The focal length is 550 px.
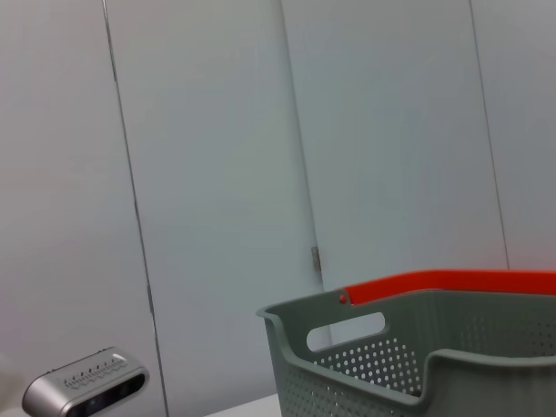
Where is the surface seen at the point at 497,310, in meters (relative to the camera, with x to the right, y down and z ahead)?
(0.240, 0.111, 0.601)

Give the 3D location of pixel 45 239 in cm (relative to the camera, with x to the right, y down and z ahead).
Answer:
(-34.4, 4.5, 83.0)

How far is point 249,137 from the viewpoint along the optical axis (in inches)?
37.00

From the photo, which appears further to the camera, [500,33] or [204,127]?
[204,127]

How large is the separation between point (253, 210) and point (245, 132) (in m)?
0.134

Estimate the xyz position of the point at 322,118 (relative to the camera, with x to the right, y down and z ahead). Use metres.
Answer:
(0.074, -0.148, 0.908)

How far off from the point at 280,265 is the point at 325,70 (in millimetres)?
337

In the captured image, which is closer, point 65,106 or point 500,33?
point 500,33

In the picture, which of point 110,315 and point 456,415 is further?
point 110,315

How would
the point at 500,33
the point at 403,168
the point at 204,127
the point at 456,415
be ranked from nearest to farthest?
the point at 456,415, the point at 500,33, the point at 403,168, the point at 204,127

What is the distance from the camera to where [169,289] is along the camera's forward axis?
2.934 ft

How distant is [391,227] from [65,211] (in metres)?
0.486

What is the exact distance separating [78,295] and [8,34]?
0.396m

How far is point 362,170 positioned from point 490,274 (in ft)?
0.943

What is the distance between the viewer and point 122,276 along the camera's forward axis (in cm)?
86.8

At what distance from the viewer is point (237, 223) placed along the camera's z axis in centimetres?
93.3

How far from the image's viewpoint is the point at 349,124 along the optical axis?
0.851 m

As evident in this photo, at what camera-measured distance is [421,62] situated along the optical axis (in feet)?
2.330

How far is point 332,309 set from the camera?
64.1cm

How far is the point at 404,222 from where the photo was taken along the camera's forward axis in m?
0.778

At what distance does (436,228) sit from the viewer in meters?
0.727

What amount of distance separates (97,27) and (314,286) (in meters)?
0.550

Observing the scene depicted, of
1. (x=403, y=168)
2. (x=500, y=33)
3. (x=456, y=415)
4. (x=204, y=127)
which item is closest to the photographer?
(x=456, y=415)
